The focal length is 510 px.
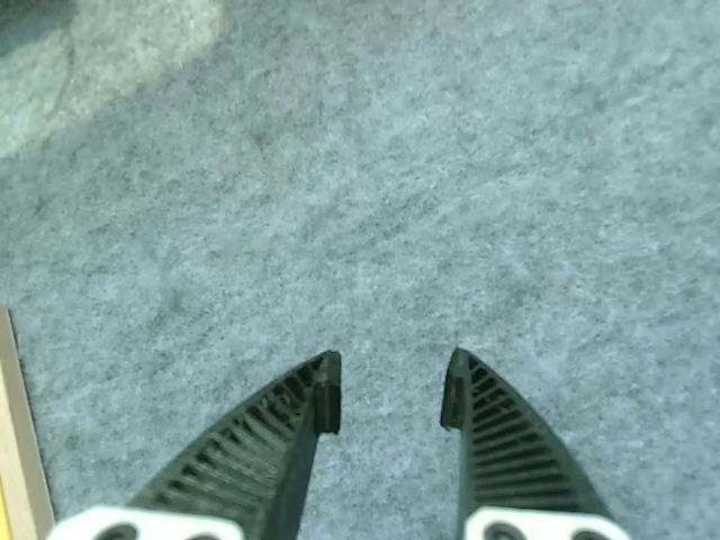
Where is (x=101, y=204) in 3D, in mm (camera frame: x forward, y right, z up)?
(209, -111, 27)

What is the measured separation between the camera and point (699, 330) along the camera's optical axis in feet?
0.470

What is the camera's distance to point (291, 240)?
0.183 m

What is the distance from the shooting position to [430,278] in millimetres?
166

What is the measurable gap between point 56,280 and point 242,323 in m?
0.086

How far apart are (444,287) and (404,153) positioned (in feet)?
0.169

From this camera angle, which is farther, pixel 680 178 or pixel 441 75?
pixel 441 75

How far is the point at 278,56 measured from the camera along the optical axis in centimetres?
20.7

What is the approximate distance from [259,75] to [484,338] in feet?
0.451

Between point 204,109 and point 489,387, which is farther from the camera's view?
point 204,109

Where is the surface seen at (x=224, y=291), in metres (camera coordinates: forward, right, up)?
(0.184, -0.054, -0.008)

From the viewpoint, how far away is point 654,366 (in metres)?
0.144

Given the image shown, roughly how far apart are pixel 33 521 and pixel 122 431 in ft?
0.128

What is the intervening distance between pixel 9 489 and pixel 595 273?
20.7 centimetres

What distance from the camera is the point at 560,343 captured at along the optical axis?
0.151 metres

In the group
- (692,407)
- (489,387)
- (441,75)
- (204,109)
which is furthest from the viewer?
(204,109)

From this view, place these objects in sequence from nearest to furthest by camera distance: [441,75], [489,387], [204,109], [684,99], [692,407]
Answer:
[489,387]
[692,407]
[684,99]
[441,75]
[204,109]

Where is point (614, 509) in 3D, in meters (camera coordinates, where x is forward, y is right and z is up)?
(0.137, 0.065, -0.064)

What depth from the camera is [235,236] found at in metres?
0.189

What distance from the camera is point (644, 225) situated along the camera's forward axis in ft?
0.507

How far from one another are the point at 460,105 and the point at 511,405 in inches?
4.61

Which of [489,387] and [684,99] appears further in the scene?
[684,99]

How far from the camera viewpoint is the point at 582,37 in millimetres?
176
